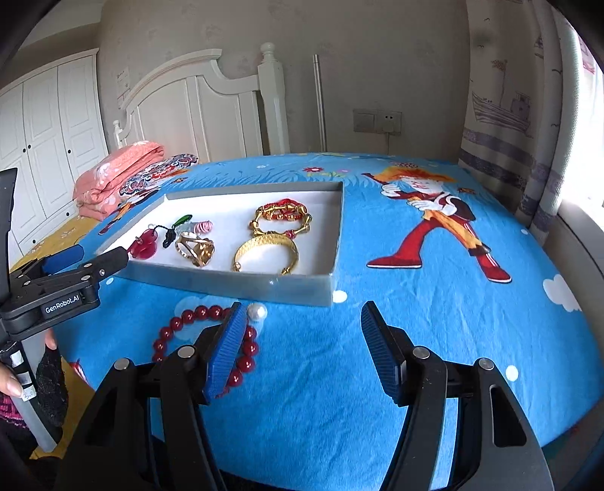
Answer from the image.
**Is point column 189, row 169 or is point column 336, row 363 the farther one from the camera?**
Point column 189, row 169.

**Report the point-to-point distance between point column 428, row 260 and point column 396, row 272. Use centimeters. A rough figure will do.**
About 4 cm.

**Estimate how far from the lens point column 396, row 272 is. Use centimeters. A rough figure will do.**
About 19 cm.

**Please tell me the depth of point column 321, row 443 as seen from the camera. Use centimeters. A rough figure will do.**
About 9 cm.

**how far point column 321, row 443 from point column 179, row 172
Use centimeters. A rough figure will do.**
About 68 cm.

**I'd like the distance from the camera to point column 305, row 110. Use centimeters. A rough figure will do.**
About 79 cm.

